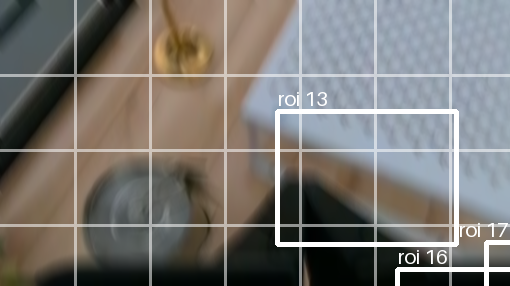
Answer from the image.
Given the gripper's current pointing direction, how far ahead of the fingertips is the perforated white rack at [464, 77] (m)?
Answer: Approx. 0.139 metres
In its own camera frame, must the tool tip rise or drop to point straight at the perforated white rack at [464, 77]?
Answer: Up
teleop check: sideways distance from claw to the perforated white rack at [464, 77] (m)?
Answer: 0.119 metres to the right
